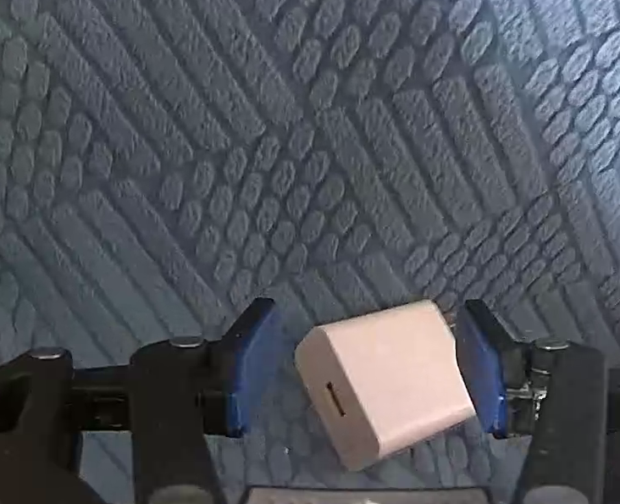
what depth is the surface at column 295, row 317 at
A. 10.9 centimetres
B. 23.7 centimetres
B. 23.7 centimetres
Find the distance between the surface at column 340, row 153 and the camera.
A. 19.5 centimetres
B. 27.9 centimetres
A. 19.5 centimetres
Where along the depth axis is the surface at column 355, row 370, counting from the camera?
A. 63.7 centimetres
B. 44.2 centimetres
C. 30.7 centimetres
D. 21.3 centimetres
D. 21.3 centimetres
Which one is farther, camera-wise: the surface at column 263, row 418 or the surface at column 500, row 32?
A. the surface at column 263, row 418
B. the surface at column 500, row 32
A. the surface at column 263, row 418
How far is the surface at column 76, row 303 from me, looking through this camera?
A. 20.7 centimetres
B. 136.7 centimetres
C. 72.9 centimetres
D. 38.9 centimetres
A. 20.7 centimetres
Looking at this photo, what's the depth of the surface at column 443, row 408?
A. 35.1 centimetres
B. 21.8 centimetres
B. 21.8 centimetres
